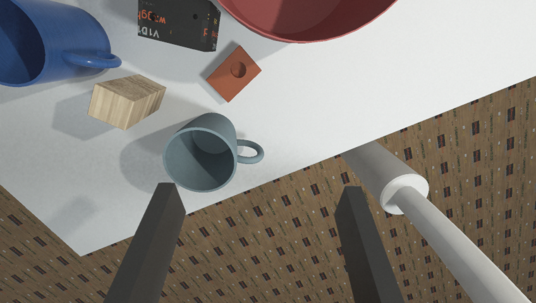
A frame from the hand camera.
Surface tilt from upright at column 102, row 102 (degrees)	90
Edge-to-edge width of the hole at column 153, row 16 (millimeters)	8
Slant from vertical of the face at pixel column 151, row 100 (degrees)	0
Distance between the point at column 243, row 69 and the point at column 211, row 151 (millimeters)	140
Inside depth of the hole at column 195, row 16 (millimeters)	9
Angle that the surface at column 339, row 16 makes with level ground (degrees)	81
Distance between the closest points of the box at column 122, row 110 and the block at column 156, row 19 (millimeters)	61
